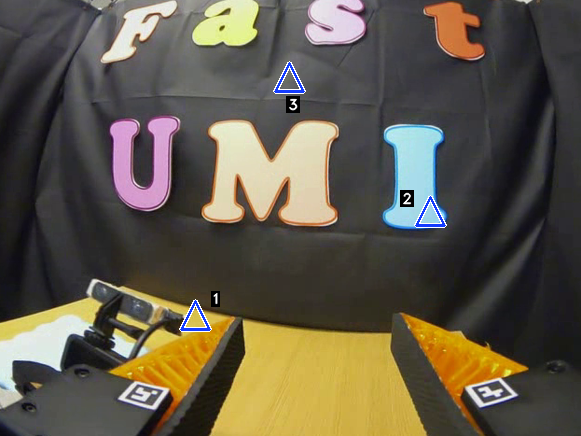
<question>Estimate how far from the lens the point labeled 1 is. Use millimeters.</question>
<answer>845 mm.</answer>
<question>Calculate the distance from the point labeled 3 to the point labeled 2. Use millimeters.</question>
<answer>585 mm</answer>
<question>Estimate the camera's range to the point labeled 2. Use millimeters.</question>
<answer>The point labeled 2 sits about 711 mm away.</answer>
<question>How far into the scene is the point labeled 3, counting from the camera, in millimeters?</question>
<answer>Approximately 776 mm.</answer>
